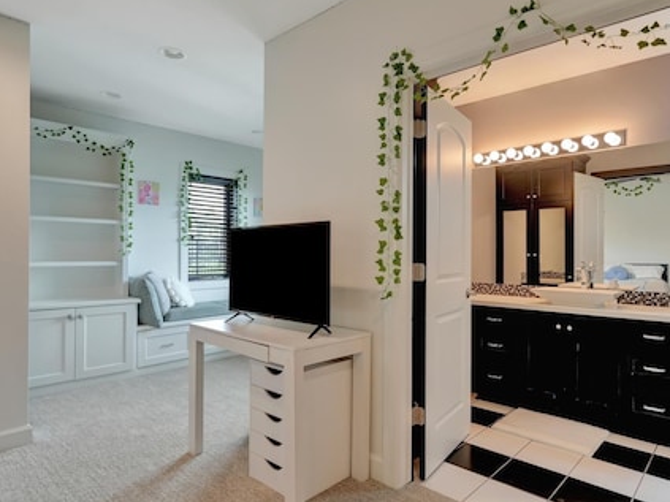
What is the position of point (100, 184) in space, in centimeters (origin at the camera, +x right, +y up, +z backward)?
(-230, 67, -459)

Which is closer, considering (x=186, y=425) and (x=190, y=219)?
(x=186, y=425)

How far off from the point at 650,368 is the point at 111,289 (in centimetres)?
483

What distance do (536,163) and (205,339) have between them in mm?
2865

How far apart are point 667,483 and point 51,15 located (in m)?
4.42

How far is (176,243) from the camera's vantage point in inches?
214

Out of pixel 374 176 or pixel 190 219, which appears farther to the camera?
pixel 190 219

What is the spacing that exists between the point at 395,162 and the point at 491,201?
1.86 m

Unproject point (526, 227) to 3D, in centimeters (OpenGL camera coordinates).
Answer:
(164, 20, -352)

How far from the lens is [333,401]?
2298mm

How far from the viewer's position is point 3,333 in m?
2.93

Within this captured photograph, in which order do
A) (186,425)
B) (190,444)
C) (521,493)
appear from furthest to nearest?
(186,425), (190,444), (521,493)

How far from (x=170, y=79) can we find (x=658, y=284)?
13.6 feet

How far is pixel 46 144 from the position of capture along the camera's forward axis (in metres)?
4.46

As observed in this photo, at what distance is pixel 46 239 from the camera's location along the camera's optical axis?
178 inches

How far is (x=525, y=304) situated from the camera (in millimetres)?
3153

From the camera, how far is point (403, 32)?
2201 mm

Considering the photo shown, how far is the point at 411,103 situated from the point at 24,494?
9.15ft

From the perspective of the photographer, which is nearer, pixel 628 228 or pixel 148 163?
pixel 628 228

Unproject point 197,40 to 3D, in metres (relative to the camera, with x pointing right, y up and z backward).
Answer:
(-0.92, 1.45, -3.07)

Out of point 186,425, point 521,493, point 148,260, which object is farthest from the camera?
point 148,260

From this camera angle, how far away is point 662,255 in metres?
2.80

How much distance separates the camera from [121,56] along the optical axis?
3.40 m
